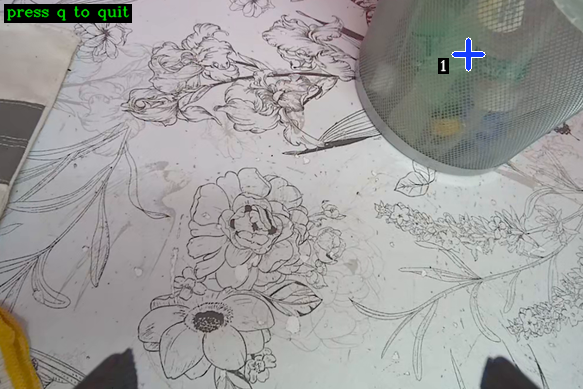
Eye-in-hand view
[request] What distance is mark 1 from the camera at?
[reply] Approximately 30.7 cm.
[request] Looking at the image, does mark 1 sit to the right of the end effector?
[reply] Yep.
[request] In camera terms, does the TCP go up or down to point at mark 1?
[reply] Up.
